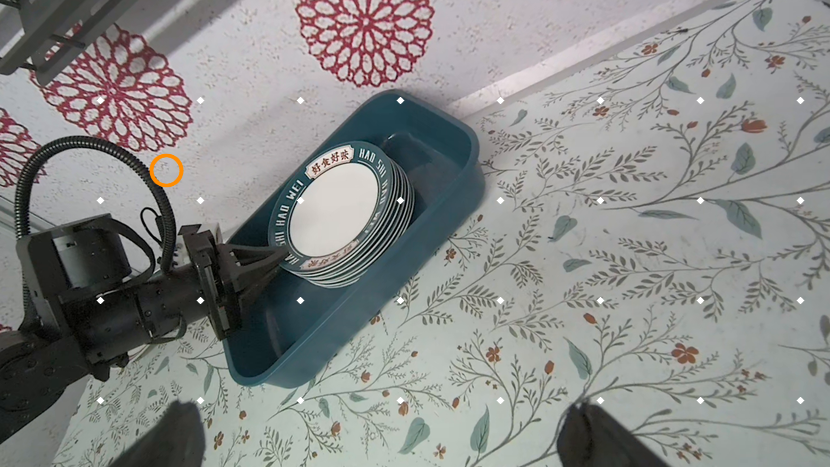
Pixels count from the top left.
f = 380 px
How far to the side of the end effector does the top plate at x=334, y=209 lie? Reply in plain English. I'd say 6.8 cm left.
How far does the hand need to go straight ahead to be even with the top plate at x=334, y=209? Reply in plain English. The top plate at x=334, y=209 is 37.4 cm ahead.
